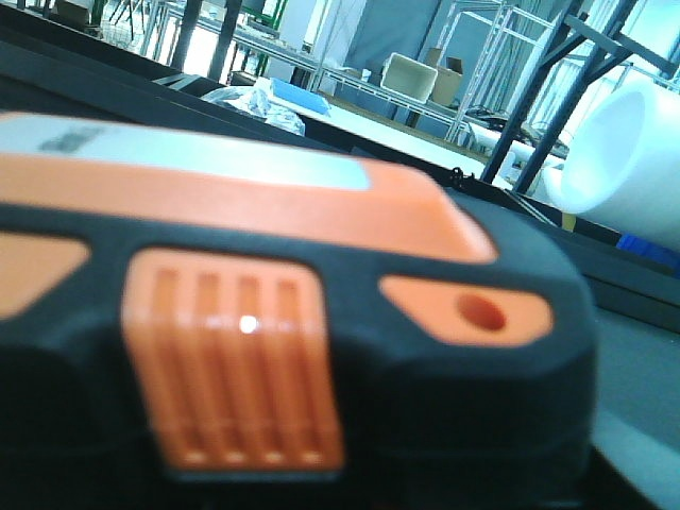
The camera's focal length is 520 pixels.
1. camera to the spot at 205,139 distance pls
That's 9 centimeters.
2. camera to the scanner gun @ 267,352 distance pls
That's 5 centimeters.
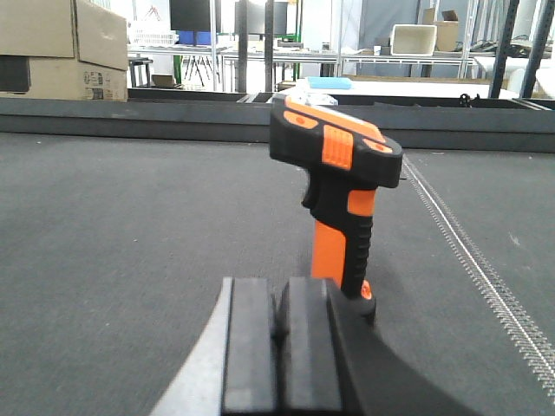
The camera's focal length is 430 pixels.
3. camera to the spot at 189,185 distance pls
That's 67 centimeters.
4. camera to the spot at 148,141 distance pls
That's 91 centimeters.
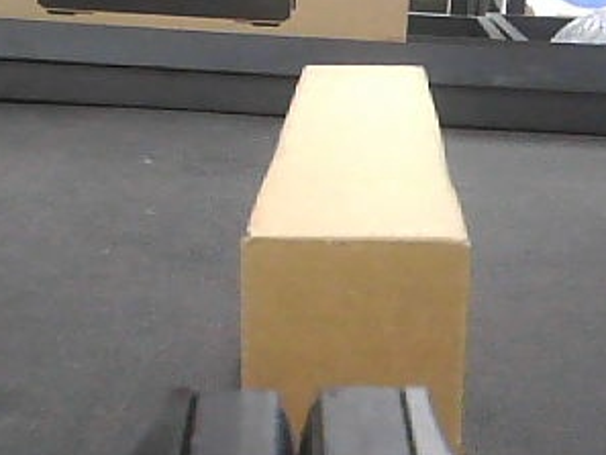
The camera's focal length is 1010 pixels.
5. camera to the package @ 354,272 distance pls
That's 24 centimeters.
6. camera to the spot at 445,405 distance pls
That's 26 centimeters.
